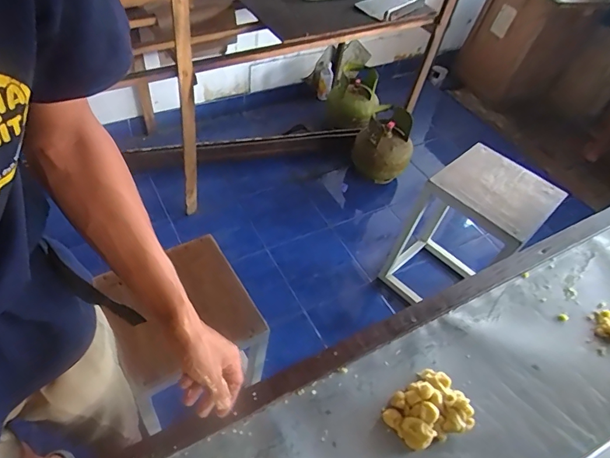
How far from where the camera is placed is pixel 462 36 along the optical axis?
2372 millimetres

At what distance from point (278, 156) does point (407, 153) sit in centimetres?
55.3

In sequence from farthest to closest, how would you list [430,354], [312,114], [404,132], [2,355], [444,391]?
[312,114], [404,132], [430,354], [444,391], [2,355]

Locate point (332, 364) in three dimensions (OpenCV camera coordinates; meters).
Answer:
(0.039, 0.205, 0.652)

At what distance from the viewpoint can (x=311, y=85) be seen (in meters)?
2.22

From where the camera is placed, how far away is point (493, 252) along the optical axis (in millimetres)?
1699

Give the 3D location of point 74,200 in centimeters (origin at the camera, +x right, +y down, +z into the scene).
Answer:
(-22.4, -2.8, 39.3)

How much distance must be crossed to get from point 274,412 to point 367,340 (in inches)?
7.17

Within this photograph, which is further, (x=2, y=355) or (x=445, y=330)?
(x=445, y=330)

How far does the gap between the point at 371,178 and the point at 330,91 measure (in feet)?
1.78

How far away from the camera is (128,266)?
0.43m

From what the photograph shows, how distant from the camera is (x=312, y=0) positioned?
1.61m

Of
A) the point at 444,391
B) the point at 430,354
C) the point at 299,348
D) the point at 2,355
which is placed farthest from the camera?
the point at 299,348

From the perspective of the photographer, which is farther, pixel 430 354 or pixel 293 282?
pixel 293 282

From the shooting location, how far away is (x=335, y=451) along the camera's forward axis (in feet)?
1.92

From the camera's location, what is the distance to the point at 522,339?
0.74 metres

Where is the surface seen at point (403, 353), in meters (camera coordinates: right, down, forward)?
(0.153, 0.196, 0.692)

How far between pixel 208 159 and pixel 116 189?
57.97 inches

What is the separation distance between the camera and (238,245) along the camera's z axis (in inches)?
65.45

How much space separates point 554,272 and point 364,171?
1169 millimetres

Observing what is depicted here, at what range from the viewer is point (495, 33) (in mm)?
2314

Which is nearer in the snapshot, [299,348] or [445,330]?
[445,330]

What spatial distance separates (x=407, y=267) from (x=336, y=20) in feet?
3.24
